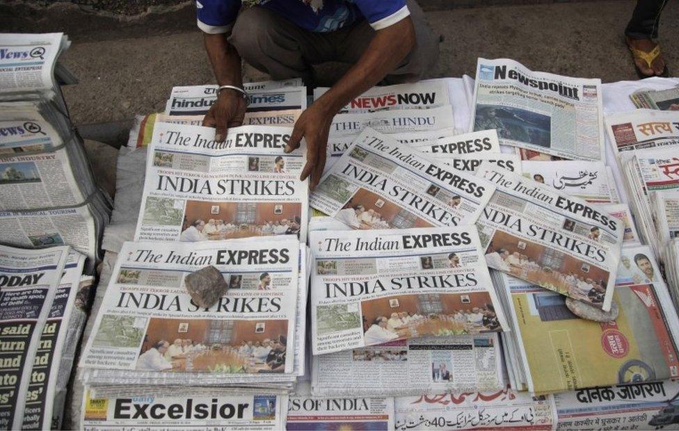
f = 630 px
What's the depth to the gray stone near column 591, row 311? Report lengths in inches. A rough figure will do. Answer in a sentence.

In this image, the depth of the gray stone near column 591, row 311 is roughly 44 inches.

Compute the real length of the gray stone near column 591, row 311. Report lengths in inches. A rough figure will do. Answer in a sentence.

The longest side of the gray stone near column 591, row 311 is approximately 4 inches.

